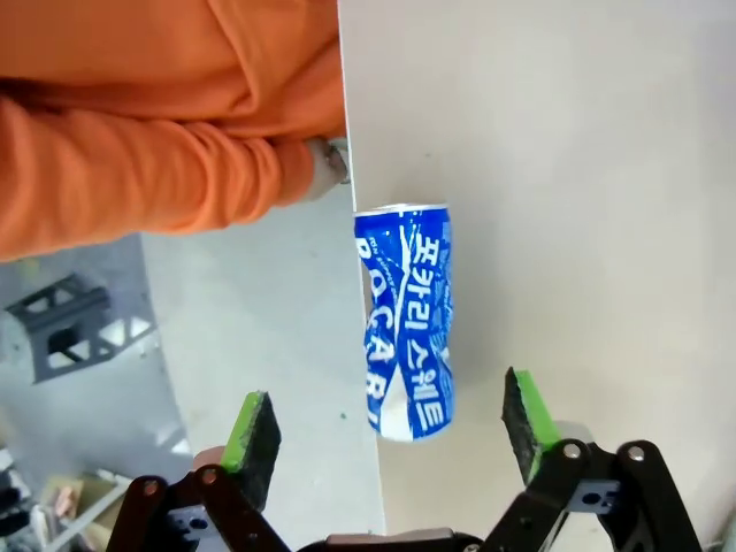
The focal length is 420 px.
Estimate the camera's range to pixel 407,478. A rough figure will do. ~0.28 metres.
Give me the depth of pixel 13,236. A rough figure will do. ~0.19 metres.
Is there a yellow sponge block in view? No.
